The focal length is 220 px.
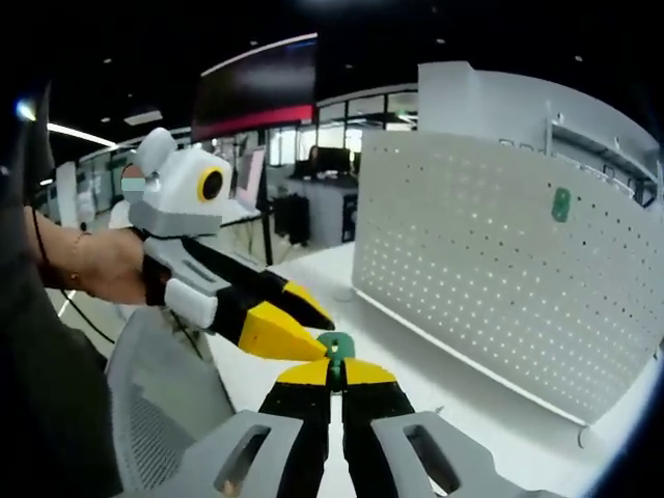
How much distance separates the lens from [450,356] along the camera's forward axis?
0.348 m

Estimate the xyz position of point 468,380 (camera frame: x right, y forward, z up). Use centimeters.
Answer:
(23.5, 29.3, -22.0)

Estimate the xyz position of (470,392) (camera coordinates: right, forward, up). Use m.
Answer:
(0.228, 0.268, -0.232)

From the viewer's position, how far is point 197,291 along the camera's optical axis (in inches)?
3.93

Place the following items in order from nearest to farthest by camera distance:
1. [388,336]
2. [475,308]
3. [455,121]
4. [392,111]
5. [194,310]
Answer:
[194,310] → [475,308] → [388,336] → [455,121] → [392,111]

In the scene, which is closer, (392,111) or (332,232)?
(332,232)

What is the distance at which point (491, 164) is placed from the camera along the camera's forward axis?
0.231m

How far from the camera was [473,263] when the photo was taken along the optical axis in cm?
29.4

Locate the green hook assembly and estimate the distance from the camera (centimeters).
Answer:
[335,347], 12.3 centimeters

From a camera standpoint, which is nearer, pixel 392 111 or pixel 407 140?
pixel 407 140

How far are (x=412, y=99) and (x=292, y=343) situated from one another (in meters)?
3.963

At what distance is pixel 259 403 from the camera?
261 millimetres

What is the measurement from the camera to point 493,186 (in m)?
0.239

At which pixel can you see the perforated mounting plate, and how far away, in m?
(488, 280), 0.279 m

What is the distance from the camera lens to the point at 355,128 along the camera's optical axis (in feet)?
12.823

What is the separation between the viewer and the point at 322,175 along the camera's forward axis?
2.780 metres

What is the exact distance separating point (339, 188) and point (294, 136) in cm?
343.4

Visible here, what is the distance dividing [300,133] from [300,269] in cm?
523.8

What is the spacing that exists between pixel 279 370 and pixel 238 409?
10.1 cm
